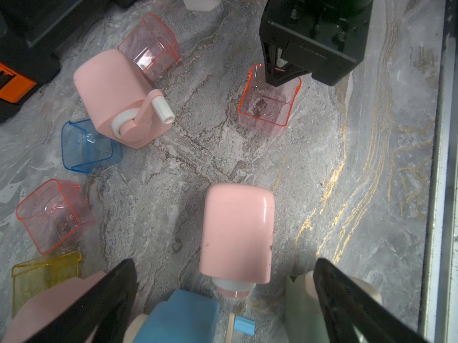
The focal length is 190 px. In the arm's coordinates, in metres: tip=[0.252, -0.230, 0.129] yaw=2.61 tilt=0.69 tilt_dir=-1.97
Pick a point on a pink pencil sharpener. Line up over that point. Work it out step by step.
Pink pencil sharpener: pixel (238, 231)
Where the gripper would land: (232, 250)
Gap right in the image ≈ 0.004 m
Gap up in the image ≈ 0.013 m
Image right, in the arm's axes = (cos(yaw), sin(yaw)) = (cos(2.61), sin(2.61)) = (-0.862, 0.507)
Image up, in the arm's axes = (-sin(yaw), cos(yaw)) = (-0.507, -0.862)
Move = gap right × image right + gap up × image up = 0.004 × (-0.862, 0.507) + 0.013 × (-0.507, -0.862) = (-0.010, -0.009) m
New position = tip + move = (0.252, -0.230) + (-0.010, -0.009) = (0.242, -0.239) m
Length of the move = √((-0.010)² + (-0.009)²) = 0.013 m
Lined up before moving (within 0.02 m)? 0.013 < 0.02, so yes
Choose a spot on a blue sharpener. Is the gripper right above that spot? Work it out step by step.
Blue sharpener: pixel (181, 317)
Where the gripper would land: (232, 250)
Gap right in the image ≈ -0.044 m
Gap up in the image ≈ -0.054 m
Image right, in the arm's axes = (cos(yaw), sin(yaw)) = (cos(2.61), sin(2.61)) = (-0.862, 0.507)
Image up, in the arm's axes = (-sin(yaw), cos(yaw)) = (-0.507, -0.862)
Move = gap right × image right + gap up × image up = -0.044 × (-0.862, 0.507) + (-0.054) × (-0.507, -0.862) = (0.065, 0.024) m
New position = tip + move = (0.252, -0.230) + (0.065, 0.024) = (0.317, -0.206) m
Length of the move = √(0.065² + 0.024²) = 0.069 m
Lined up (within 0.02 m)? 0.069 ≥ 0.02, so no
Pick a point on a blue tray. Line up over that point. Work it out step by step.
Blue tray: pixel (86, 149)
Where the gripper would land: (232, 250)
Gap right in the image ≈ -0.190 m
Gap up in the image ≈ 0.097 m
Image right, in the arm's axes = (cos(yaw), sin(yaw)) = (cos(2.61), sin(2.61)) = (-0.862, 0.507)
Image up, in the arm's axes = (-sin(yaw), cos(yaw)) = (-0.507, -0.862)
Move = gap right × image right + gap up × image up = -0.190 × (-0.862, 0.507) + 0.097 × (-0.507, -0.862) = (0.115, -0.180) m
New position = tip + move = (0.252, -0.230) + (0.115, -0.180) = (0.367, -0.410) m
Length of the move = √(0.115² + (-0.180)²) = 0.214 m
Lined up before moving (within 0.02 m)? 0.214 ≥ 0.02, so no
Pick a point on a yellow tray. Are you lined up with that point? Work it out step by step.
Yellow tray: pixel (44, 273)
Where the gripper would land: (232, 250)
Gap right in the image ≈ -0.212 m
Gap up in the image ≈ -0.038 m
Image right, in the arm's axes = (cos(yaw), sin(yaw)) = (cos(2.61), sin(2.61)) = (-0.862, 0.507)
Image up, in the arm's axes = (-sin(yaw), cos(yaw)) = (-0.507, -0.862)
Move = gap right × image right + gap up × image up = -0.212 × (-0.862, 0.507) + (-0.038) × (-0.507, -0.862) = (0.202, -0.075) m
New position = tip + move = (0.252, -0.230) + (0.202, -0.075) = (0.454, -0.305) m
Length of the move = √(0.202² + (-0.075)²) = 0.215 m
Lined up (within 0.02 m)? 0.215 ≥ 0.02, so no
